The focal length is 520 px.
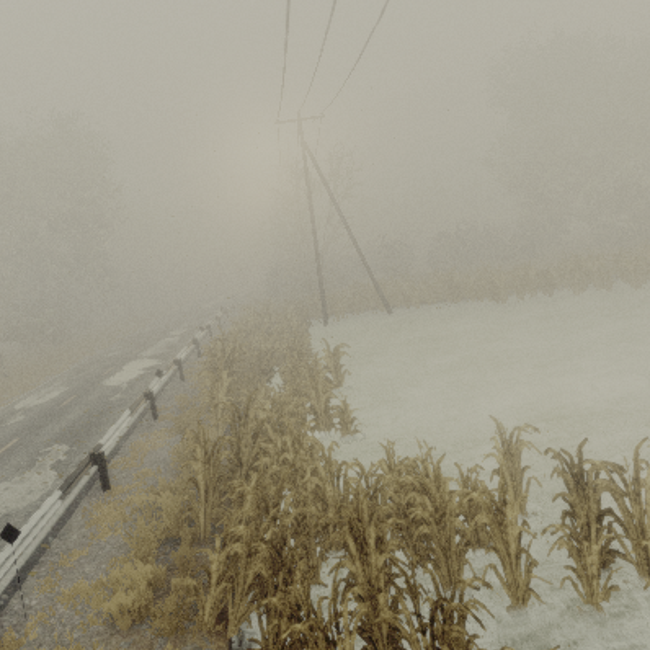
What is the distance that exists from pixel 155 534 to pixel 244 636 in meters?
2.46

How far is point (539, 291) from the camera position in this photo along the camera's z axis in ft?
99.5

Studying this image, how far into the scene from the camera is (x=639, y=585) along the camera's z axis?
26.2 feet

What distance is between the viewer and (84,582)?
8.60 metres

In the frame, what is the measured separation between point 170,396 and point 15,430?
5333 millimetres

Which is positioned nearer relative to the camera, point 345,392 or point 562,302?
point 345,392

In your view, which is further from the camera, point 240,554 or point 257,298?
point 257,298

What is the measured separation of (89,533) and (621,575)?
342 inches

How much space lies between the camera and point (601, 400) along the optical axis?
14.6 m

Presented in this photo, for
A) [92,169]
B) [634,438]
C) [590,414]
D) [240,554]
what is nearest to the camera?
[240,554]

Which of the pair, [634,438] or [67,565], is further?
[634,438]

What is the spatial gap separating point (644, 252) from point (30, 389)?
1260 inches

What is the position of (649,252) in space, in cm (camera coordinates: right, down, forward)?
(1503, -368, 2663)

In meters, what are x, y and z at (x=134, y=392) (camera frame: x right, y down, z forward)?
(-7.48, 2.56, 20.14)

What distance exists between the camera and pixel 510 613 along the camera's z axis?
773 cm

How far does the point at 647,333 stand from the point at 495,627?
1527 cm

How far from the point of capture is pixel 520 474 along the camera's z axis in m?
9.40

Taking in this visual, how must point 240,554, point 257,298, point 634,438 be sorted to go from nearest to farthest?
1. point 240,554
2. point 634,438
3. point 257,298

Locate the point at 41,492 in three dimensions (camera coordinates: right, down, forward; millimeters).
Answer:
(-6498, 3764, 11832)
